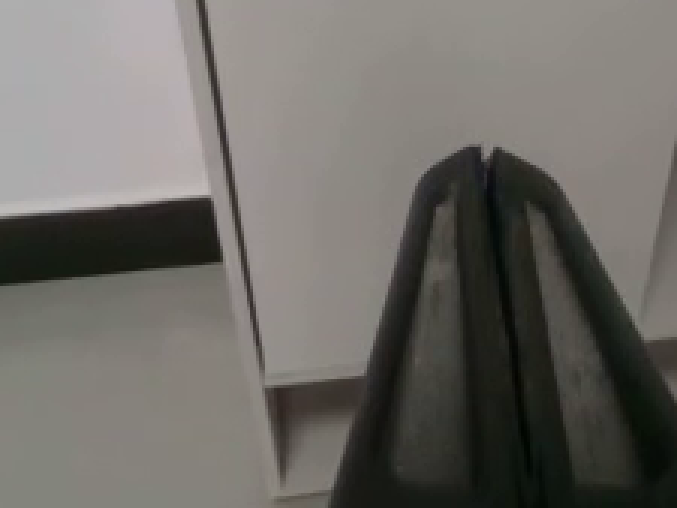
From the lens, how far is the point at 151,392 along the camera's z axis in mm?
760

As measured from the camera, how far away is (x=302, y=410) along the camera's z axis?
2.362 feet

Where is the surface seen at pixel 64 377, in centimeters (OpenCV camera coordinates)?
(-21.1, 9.4, 77.4)

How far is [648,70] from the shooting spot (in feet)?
1.553

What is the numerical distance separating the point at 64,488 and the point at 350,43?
1.399 ft

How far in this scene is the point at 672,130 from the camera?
19.68 inches

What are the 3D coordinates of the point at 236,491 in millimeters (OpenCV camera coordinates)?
(-72, 168, 706)

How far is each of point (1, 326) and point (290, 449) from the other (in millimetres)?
270

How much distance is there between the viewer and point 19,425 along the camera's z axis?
2.458 ft

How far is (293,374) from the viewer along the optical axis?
59.0 centimetres

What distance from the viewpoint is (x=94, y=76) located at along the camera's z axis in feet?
2.385

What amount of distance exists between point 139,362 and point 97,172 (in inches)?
6.00

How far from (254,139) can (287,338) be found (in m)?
0.142

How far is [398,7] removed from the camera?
0.433 meters

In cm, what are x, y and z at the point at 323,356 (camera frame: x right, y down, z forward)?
(-0.9, 6.0, 58.3)

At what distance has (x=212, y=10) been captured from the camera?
0.422 m
